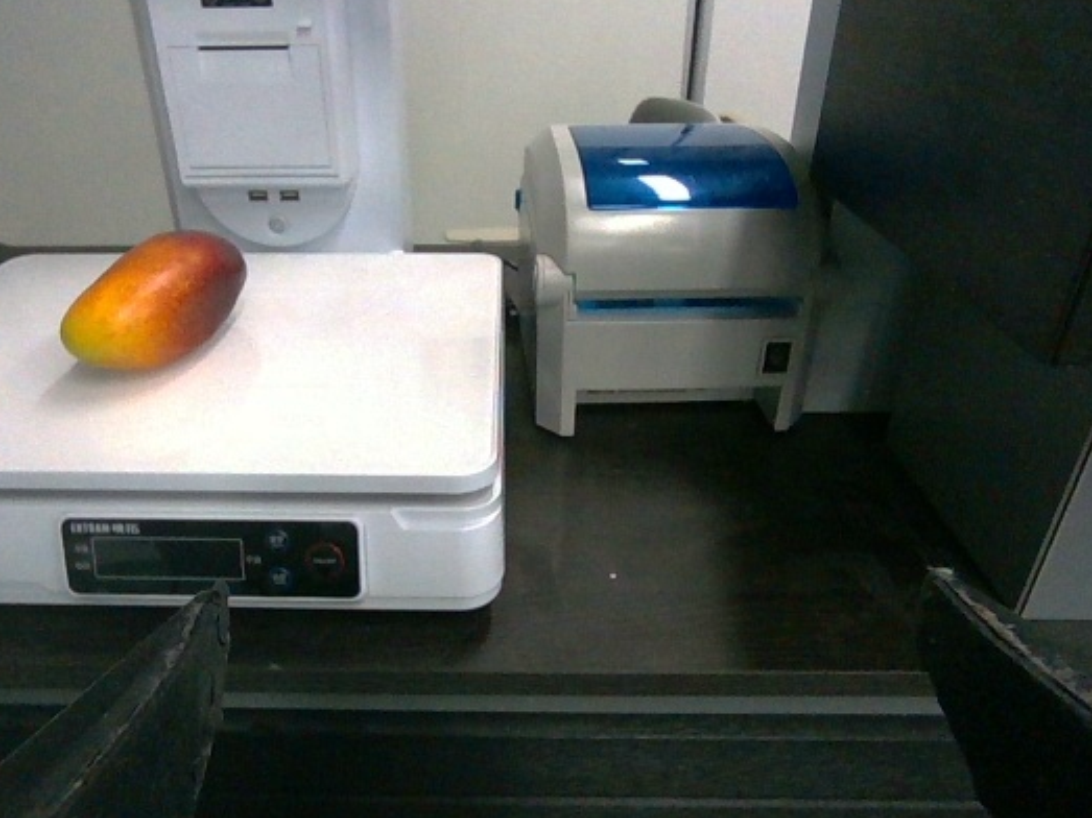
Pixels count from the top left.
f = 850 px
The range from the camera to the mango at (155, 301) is 0.417 meters.
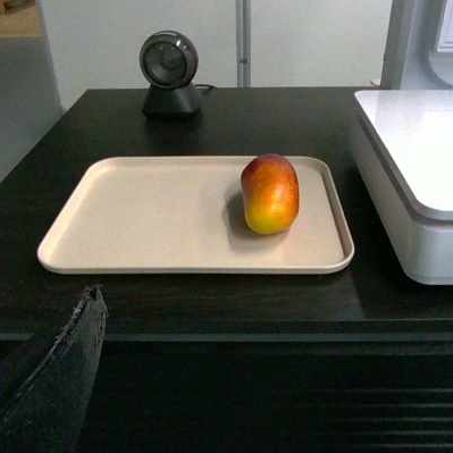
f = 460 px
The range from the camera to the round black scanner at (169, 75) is 0.722 meters.
